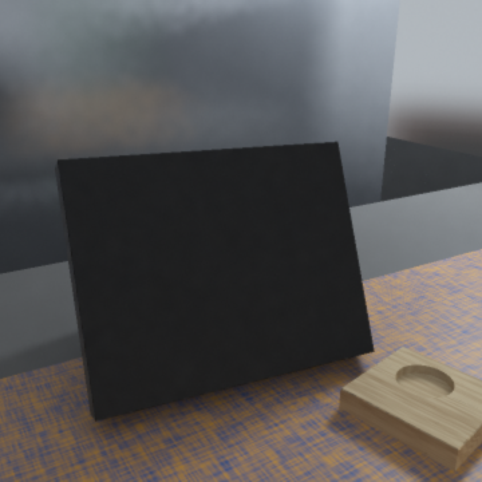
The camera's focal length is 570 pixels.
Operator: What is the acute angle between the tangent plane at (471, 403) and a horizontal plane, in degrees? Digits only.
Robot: 0
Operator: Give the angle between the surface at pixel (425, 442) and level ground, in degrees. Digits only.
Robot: 89
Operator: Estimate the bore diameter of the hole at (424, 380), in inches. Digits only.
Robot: 1
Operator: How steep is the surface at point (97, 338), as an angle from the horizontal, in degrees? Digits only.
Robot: 64
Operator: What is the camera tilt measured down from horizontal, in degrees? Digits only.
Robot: 20
